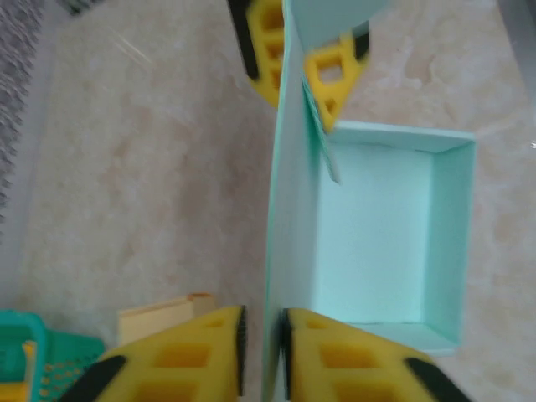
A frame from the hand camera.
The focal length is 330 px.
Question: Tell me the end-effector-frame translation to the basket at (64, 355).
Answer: left 21.2 cm; down 22.3 cm; forward 16.8 cm

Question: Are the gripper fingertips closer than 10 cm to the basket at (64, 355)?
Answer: nope

